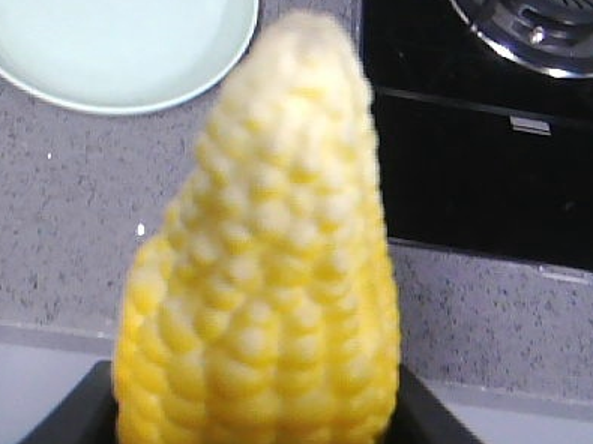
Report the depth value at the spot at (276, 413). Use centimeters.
~9 centimeters.
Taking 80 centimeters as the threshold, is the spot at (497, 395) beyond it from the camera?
Nope.
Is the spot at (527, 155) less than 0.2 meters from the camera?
Nope.
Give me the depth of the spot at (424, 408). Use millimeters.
~100 millimeters.
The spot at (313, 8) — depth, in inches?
~21 inches.
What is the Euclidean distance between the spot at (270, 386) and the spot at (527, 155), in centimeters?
~47 centimeters.
